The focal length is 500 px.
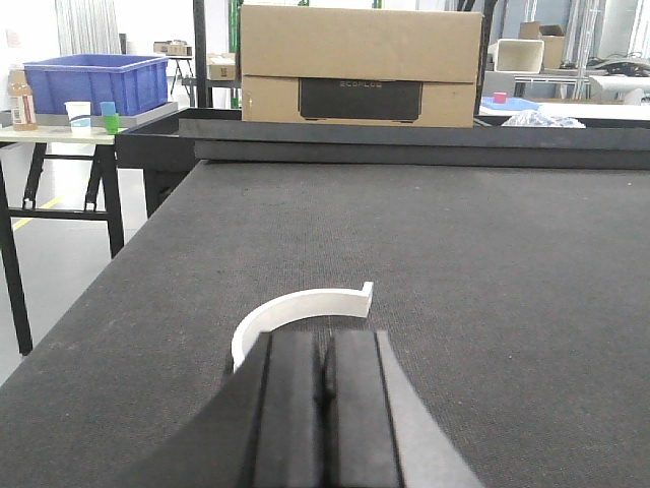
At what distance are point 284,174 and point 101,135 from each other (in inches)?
32.65

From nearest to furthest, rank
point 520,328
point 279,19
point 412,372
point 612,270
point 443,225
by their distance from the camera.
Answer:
point 412,372 < point 520,328 < point 612,270 < point 443,225 < point 279,19

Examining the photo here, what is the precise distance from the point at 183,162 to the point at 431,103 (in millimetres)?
786

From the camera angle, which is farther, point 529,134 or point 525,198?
point 529,134

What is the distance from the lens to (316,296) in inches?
17.39

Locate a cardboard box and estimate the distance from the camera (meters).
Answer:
[361,66], 0.991 meters

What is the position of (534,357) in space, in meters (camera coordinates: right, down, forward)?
(0.173, 0.106, 0.394)

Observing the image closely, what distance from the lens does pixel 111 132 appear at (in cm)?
153.5

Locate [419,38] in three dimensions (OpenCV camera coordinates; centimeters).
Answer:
(20.6, -35.4, 97.4)

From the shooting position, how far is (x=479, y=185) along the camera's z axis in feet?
2.900

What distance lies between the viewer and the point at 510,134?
1.002m

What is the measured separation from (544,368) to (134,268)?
1.344ft

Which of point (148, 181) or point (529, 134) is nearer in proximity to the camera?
point (529, 134)

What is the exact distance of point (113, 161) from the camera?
151.3 centimetres

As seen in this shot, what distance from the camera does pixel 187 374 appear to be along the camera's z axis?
372mm

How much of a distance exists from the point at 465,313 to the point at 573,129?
71.2 cm

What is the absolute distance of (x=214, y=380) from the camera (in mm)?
367

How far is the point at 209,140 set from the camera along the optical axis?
1.013 m
